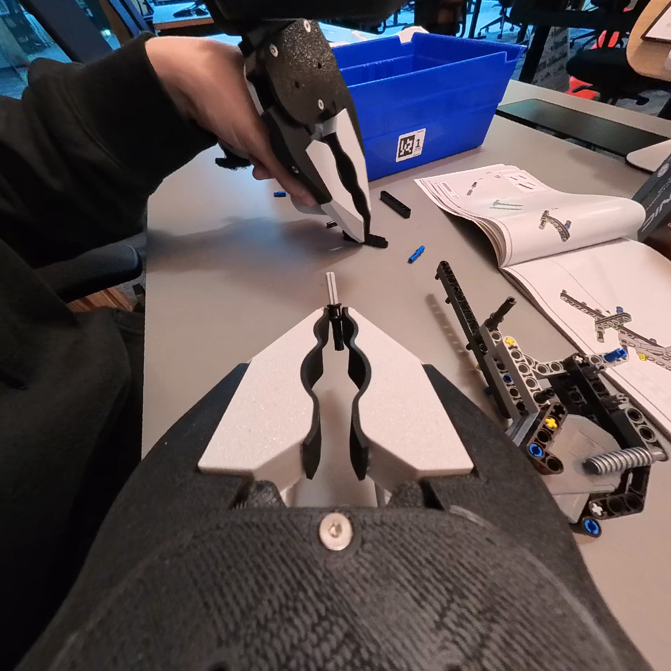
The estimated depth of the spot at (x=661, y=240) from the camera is 242 mm.
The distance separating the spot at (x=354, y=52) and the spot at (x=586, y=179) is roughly 374 mm.
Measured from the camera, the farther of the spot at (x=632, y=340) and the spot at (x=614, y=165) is the spot at (x=614, y=165).
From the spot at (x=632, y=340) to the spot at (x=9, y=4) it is 6560 mm.
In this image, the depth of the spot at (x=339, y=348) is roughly 145 mm.
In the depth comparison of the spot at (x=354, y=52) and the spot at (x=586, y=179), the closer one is the spot at (x=586, y=179).
